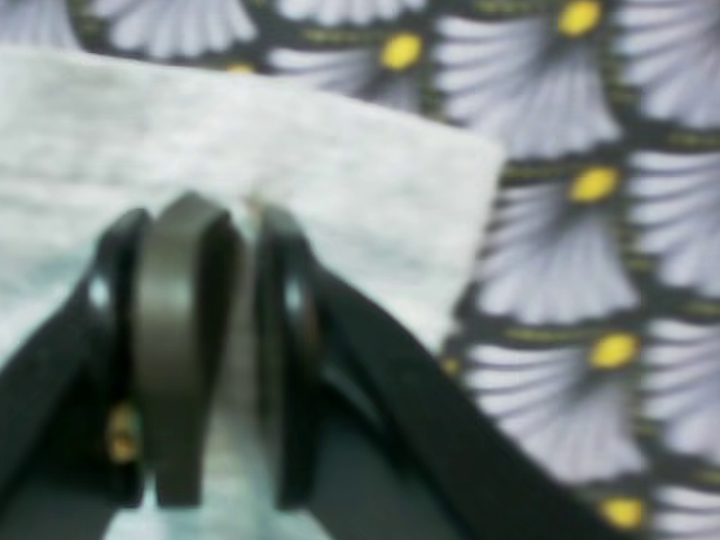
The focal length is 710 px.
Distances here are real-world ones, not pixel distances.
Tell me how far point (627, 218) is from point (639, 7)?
3.4 cm

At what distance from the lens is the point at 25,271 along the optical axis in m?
0.115

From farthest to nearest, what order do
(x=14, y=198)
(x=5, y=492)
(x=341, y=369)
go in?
(x=14, y=198)
(x=341, y=369)
(x=5, y=492)

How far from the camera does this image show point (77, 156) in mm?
116

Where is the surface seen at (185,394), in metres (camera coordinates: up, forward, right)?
(-0.016, 0.088, -0.022)

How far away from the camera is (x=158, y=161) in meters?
0.118

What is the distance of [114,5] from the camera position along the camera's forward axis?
0.384ft

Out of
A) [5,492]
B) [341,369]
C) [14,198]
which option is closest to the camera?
[5,492]

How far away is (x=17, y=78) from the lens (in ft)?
0.377

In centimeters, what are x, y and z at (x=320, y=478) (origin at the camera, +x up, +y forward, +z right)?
(-2.7, 9.1, -0.5)

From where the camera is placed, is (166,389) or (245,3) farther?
(245,3)

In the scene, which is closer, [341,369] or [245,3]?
[341,369]

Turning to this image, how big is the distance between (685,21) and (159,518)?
121 millimetres

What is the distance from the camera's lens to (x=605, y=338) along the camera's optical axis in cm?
12.8

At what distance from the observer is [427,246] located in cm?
12.4

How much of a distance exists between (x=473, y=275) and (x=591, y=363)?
25mm

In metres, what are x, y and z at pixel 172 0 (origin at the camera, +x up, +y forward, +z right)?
(0.045, 0.118, -0.032)

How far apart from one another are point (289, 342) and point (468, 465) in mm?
29

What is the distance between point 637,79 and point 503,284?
0.129 feet

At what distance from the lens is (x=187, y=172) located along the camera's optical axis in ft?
0.390

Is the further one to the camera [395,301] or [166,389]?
[395,301]

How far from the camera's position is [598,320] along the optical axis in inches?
5.02

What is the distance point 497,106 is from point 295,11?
3.7cm
